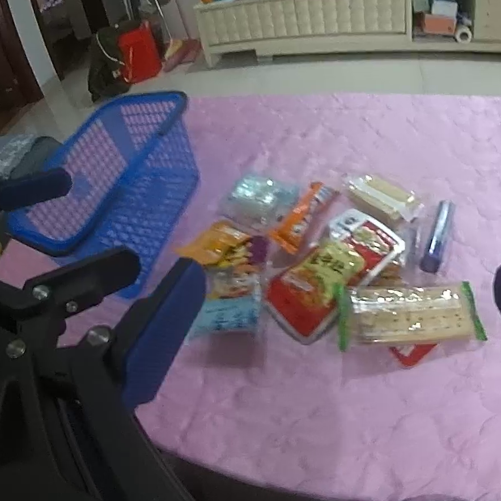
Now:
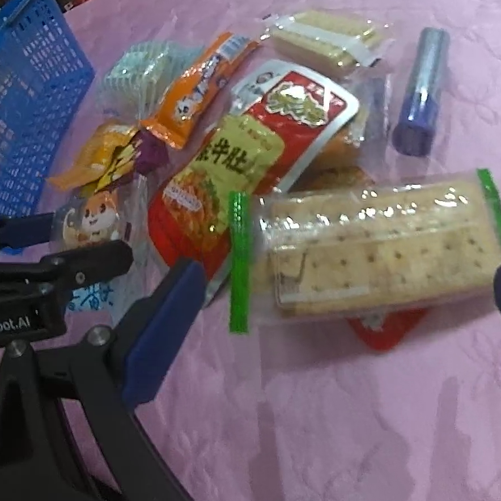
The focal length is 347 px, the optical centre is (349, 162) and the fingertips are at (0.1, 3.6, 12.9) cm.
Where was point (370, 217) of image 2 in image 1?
[407, 300]
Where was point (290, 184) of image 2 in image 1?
[367, 282]
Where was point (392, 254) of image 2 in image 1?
[418, 317]
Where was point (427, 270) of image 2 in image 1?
[434, 326]
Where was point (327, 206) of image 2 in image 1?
[387, 294]
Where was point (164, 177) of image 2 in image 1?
[283, 268]
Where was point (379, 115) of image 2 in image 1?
[413, 249]
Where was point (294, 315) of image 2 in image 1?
[370, 342]
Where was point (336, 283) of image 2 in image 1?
[391, 329]
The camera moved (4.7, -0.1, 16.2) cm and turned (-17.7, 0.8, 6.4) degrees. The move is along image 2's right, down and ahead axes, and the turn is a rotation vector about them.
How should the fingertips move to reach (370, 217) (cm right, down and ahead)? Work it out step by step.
Match in image 1: (407, 300)
Lens distortion: too large to triangulate
Estimated depth ≈ 15.0 cm
Right of the camera = (x - centre x) · depth / focal length = (370 - 349) · 15.0 / 347 = 0.9 cm
Down from the camera = (y - centre y) · depth / focal length = (217 - 162) · 15.0 / 347 = 2.4 cm
Offset = (right, down, depth) - fingertips = (0.9, 2.4, 15.0) - (0.1, 3.6, 12.9) = (0.8, -1.2, 2.1) cm
Between the fingers? no
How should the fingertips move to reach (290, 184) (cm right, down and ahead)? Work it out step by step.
Match in image 1: (367, 282)
Lens distortion: small
Without the rotation = (367, 282) rotated by (17.7, -0.8, -6.4) degrees = (368, 168)
Parallax in x = 368 - 290 = 78 px
Pixels from centre = 368 - 349 = 19 px
Depth = (focal length · move right - pixels from centre · move ahead) / parallax = (347 · 4.7 - 19 · 16.2) / 78 = (1630.9 - 307.8) / 78 = 1323.1 / 78 = 17.0 cm
Right of the camera = (x - centre x) · depth / focal length = (290 - 349) · 17.0 / 347 = -2.9 cm
Down from the camera = (y - centre y) · depth / focal length = (184 - 162) · 17.0 / 347 = 1.1 cm
Offset = (right, down, depth) - fingertips = (-2.9, 1.1, 17.0) - (0.1, 3.6, 12.9) = (-3.0, -2.5, 4.1) cm
Between the fingers? no
